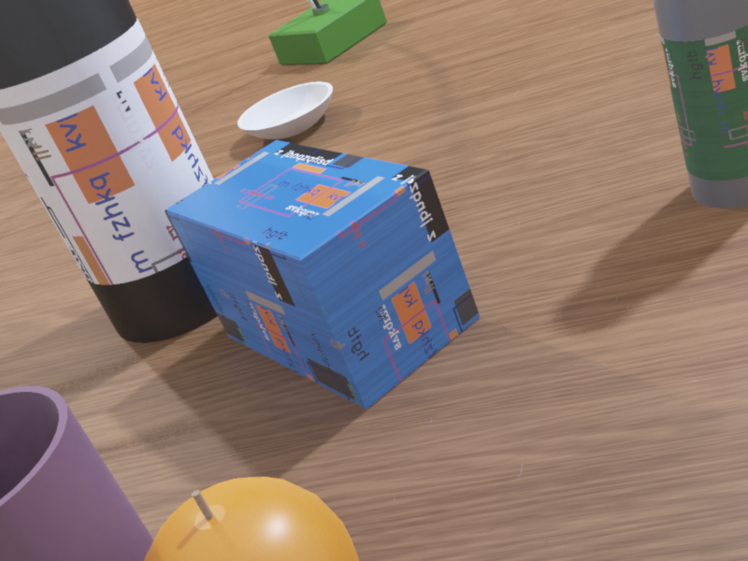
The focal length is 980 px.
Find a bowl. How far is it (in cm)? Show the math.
Location: (287, 109)
Endpoints: (247, 133), (331, 91)
Apparent size = √((331 - 247)² + (133 - 91)²) = 94 px
True size ≈ 7.5 cm
Distance from the camera = focal length × true size / apparent size = 980 × 7.5 / 94 = 78.2 cm
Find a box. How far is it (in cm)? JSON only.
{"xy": [328, 265], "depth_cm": 39.1}
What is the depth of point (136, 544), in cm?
33.2
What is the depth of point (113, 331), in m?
0.566
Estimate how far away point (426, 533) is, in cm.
34.7
